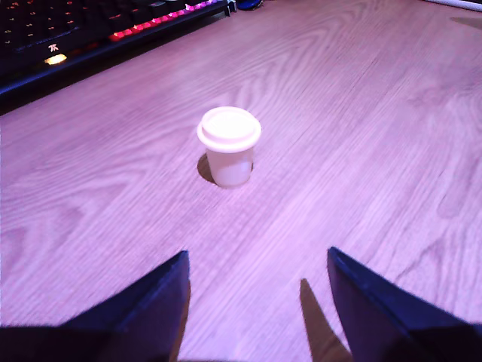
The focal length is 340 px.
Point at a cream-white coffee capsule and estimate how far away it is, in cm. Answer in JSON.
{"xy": [230, 147], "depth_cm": 18.4}
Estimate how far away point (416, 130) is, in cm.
25.2
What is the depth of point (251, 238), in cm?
18.4
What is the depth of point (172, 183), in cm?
21.6
